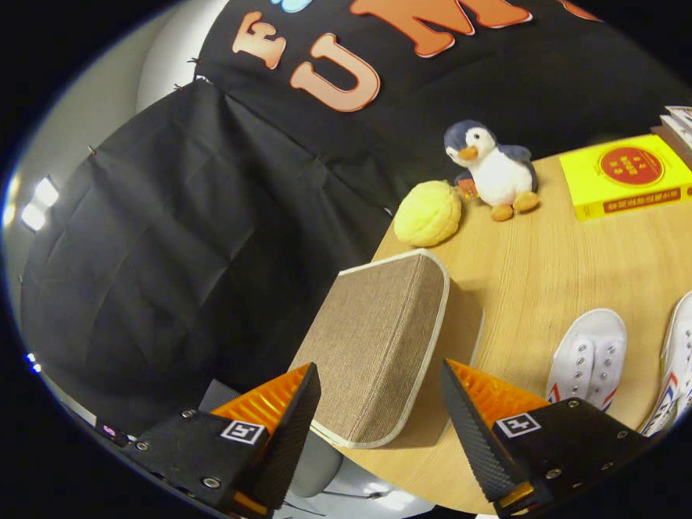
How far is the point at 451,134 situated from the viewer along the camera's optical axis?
39.4 cm

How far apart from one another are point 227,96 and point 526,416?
1.393 meters

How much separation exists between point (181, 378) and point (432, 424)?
0.992 m

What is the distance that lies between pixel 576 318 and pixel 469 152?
1.166 feet

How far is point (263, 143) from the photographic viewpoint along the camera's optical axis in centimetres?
94.9

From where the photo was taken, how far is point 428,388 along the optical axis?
0.755 feet

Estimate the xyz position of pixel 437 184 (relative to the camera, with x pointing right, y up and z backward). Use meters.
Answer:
(0.204, 0.199, -0.535)

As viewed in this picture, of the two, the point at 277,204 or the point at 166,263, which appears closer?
the point at 166,263

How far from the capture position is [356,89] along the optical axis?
62.7 centimetres

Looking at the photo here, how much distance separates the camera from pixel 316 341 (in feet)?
1.093

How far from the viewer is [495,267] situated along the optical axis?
14.96 inches

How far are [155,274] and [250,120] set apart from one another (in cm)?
82.6

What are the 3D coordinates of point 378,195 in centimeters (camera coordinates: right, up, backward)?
(13.3, 31.7, -106.0)

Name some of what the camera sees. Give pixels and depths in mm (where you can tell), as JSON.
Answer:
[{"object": "box", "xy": [374, 341], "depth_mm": 247}, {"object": "penguin", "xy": [496, 169], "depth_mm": 382}, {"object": "books", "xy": [629, 177]}, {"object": "yellow ball", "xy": [428, 213], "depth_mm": 491}]

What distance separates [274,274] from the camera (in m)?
0.980

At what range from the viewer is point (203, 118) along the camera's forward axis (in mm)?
870

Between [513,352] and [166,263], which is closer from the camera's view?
[513,352]
